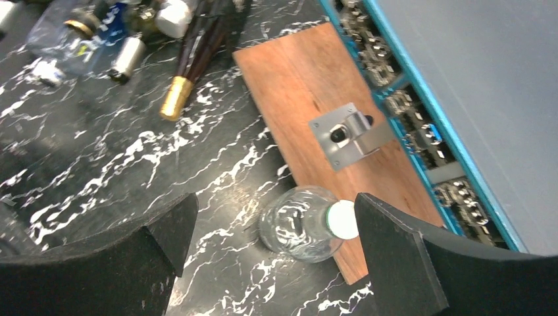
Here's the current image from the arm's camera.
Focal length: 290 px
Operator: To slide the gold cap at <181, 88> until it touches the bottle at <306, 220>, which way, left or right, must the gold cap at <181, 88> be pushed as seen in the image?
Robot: right
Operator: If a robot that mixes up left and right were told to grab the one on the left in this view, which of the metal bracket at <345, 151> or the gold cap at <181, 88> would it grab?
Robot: the metal bracket
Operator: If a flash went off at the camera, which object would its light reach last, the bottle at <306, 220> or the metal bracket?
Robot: the metal bracket
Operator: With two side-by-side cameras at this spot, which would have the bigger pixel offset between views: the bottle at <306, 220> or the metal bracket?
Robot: the bottle
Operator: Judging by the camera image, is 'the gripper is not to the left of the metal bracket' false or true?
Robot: false
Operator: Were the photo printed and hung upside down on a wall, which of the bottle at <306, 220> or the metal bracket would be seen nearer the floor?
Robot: the metal bracket
